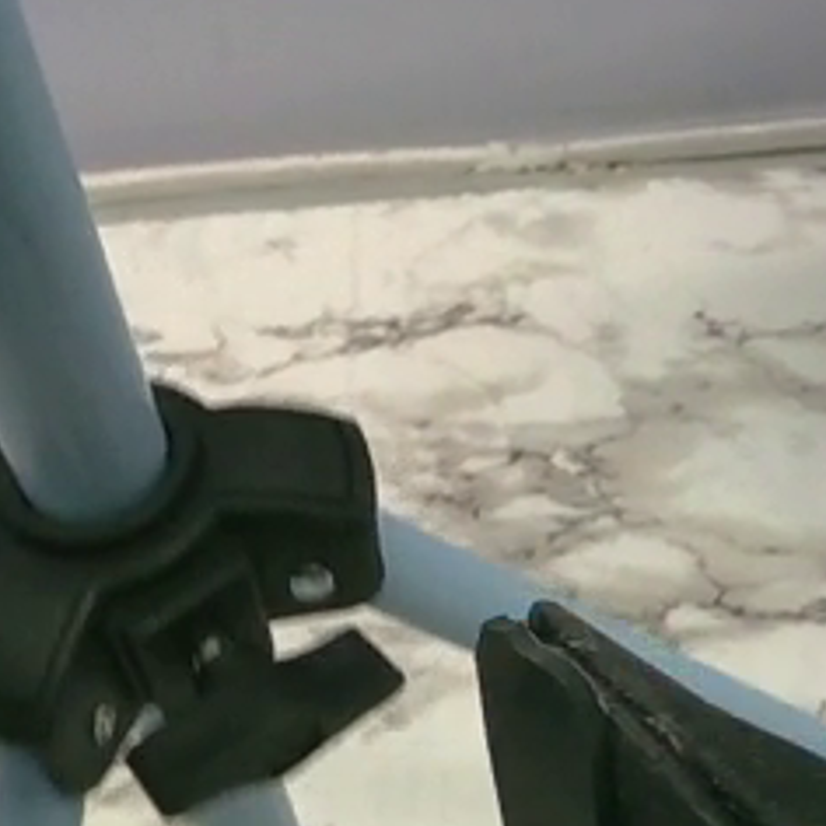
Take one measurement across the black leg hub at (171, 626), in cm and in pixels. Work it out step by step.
Real size ≈ 5.0 cm
Opposite edges: (153, 804), (195, 401)
Size in pixels = √((195 - 153)² + (804 - 401)²) = 405 px
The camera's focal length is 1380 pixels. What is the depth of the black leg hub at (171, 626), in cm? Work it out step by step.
Depth = focal length · real size / size in pixels = 1380 · 5.0 / 405 = 17.0 cm
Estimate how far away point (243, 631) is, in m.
0.169
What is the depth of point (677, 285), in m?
0.517
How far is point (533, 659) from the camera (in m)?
0.133
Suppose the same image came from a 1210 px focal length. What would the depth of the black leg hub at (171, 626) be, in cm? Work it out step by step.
Depth = focal length · real size / size in pixels = 1210 · 5.0 / 405 = 14.9 cm
